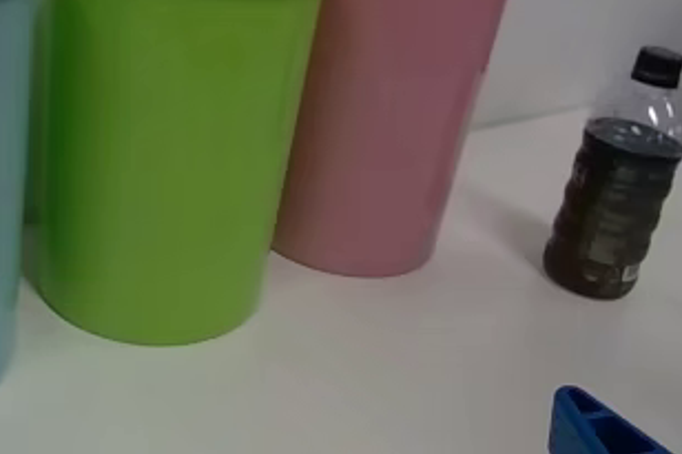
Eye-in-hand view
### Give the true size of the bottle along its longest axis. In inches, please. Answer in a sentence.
Physically, the bottle is about 7 inches in length.

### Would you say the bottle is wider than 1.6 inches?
yes

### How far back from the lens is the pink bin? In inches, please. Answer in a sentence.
The pink bin appears at a camera distance of 21 inches.

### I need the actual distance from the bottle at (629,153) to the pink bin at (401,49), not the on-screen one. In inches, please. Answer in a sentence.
The estimated distance from the pink bin at (401,49) to the bottle at (629,153) is 7 inches.

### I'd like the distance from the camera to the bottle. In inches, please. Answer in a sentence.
The bottle lies at roughly 23 inches from the camera.

